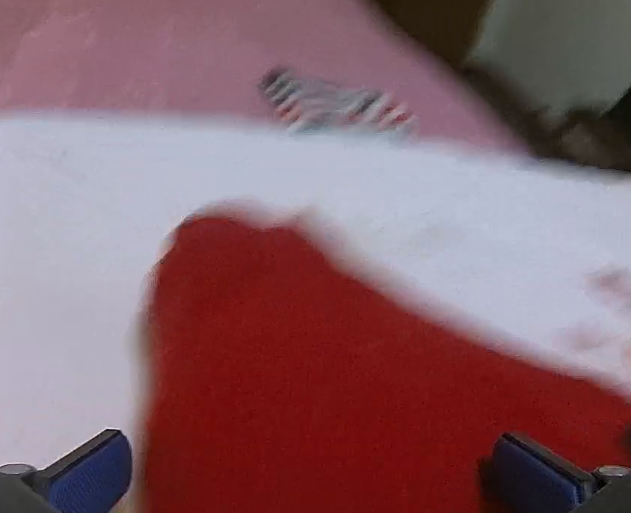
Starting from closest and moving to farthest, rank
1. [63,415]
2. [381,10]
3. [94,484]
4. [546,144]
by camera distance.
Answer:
[94,484]
[63,415]
[546,144]
[381,10]

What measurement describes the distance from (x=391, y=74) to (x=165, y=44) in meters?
0.469

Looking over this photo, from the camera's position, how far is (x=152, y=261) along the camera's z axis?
221 millimetres

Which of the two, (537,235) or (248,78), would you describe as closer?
(537,235)

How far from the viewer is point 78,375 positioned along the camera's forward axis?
17.2cm

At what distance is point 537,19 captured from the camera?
2.784 metres

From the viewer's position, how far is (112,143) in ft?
0.922

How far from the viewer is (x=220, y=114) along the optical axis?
0.816 metres

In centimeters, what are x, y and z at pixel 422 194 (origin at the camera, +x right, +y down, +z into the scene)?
(6.0, -3.6, 31.3)

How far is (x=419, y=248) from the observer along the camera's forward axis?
0.273m

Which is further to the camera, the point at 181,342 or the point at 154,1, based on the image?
the point at 154,1

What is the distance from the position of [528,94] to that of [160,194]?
309.9 cm

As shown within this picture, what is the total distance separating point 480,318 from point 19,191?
223mm

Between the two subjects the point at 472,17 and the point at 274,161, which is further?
the point at 472,17

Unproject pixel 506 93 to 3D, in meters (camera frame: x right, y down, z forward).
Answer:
(1.098, -0.956, 3.006)

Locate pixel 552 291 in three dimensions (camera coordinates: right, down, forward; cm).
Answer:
(12.6, 1.7, 27.7)

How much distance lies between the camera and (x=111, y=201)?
0.244 meters

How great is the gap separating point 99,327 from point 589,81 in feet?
9.420

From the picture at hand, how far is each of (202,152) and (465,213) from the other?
0.151 metres

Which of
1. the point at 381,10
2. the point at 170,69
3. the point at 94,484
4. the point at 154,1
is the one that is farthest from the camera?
the point at 381,10

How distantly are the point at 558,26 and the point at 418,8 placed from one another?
0.790 m

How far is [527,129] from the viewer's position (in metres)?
2.702

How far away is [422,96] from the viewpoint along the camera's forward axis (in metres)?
1.072
